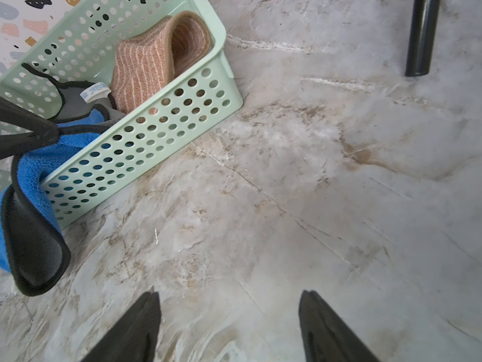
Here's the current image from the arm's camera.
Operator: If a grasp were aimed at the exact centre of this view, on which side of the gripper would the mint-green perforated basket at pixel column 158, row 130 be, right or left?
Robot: left
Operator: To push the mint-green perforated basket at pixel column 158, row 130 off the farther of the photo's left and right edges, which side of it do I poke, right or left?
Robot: left
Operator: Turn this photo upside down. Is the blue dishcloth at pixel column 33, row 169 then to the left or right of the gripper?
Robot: right
